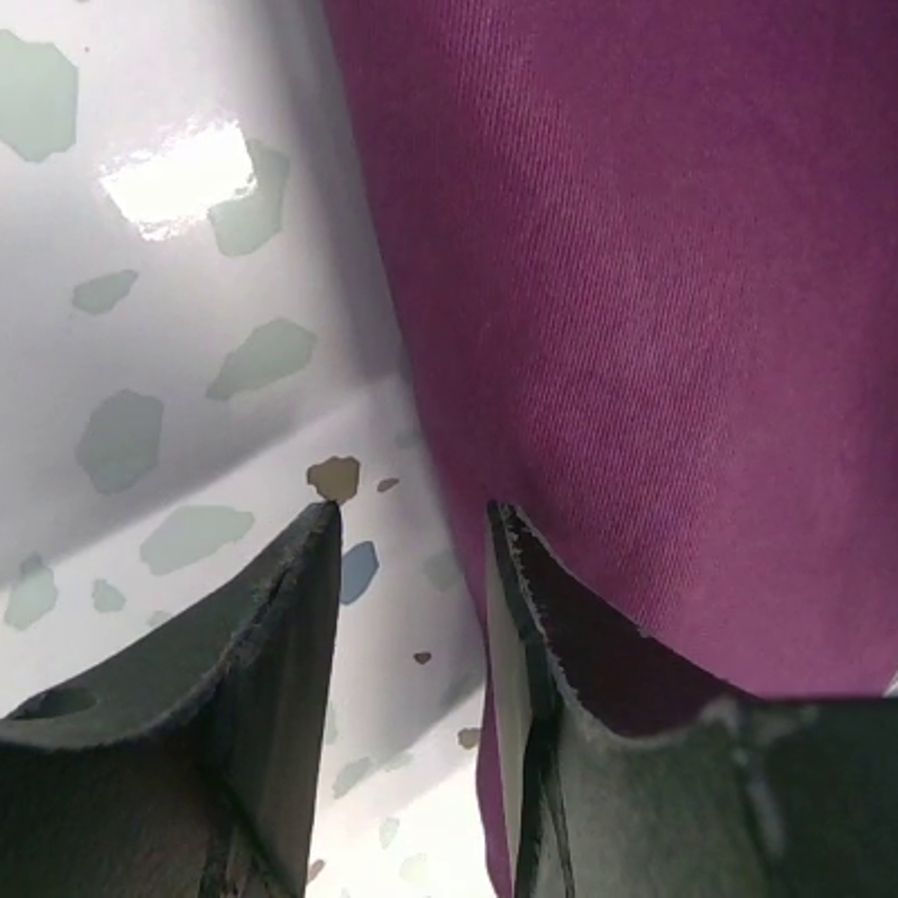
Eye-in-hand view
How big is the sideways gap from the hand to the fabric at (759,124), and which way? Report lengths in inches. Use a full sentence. The left/right gap between the gripper fingers and the fabric at (759,124) measures 2.3 in right.
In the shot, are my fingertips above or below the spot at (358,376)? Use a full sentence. In the shot, the fingertips are below the spot at (358,376).
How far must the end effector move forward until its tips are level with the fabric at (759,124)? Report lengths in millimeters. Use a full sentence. The remaining forward travel before the fingers are even with the fabric at (759,124) is 46 mm.
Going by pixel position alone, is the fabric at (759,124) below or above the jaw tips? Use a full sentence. The fabric at (759,124) appears above the jaw tips in the picture.
